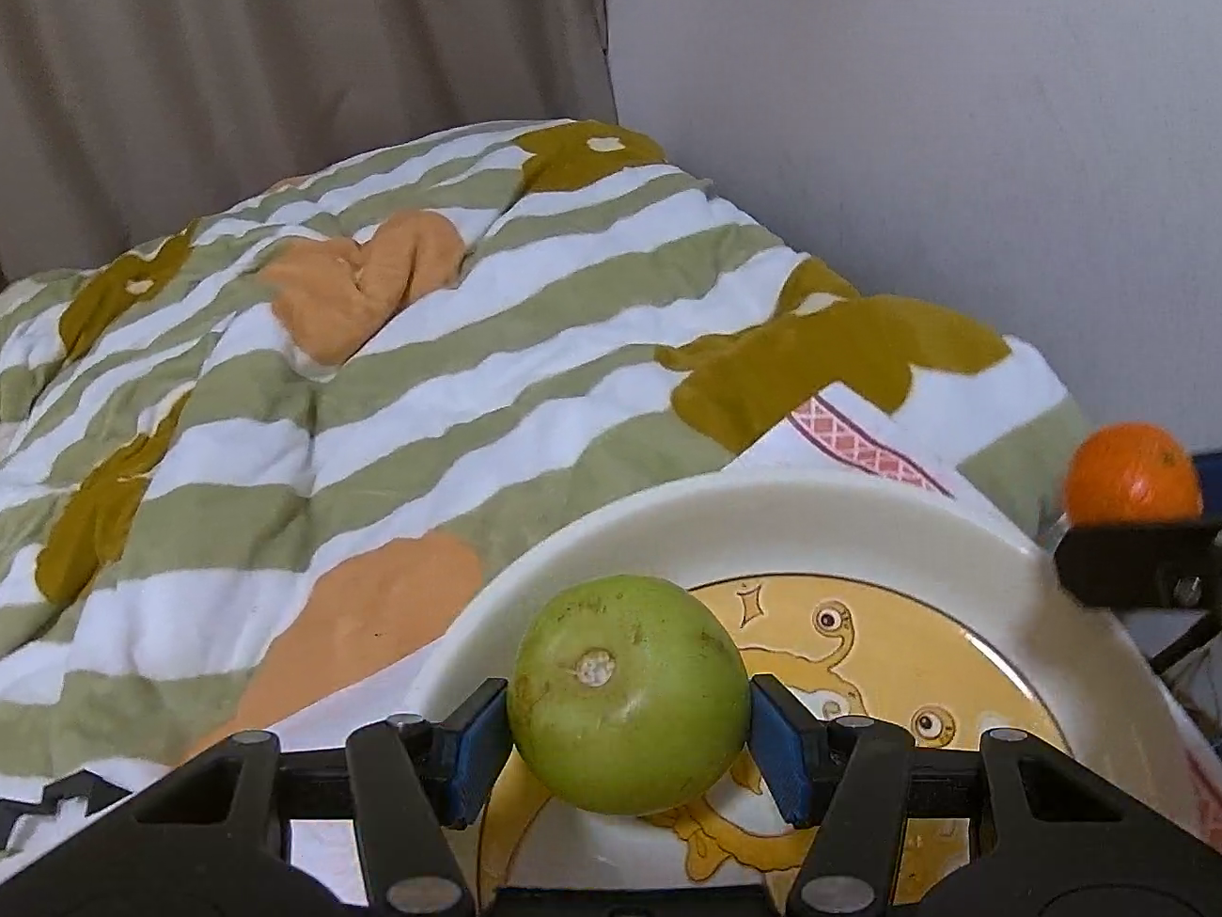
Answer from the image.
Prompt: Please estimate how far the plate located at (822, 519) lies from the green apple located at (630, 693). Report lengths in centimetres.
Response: approx 9.5 cm

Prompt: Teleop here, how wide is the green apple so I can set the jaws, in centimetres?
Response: The green apple: about 4.9 cm.

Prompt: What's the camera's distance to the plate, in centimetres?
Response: 19.6 cm or so.

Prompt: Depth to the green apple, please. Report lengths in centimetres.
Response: Around 12.6 cm.

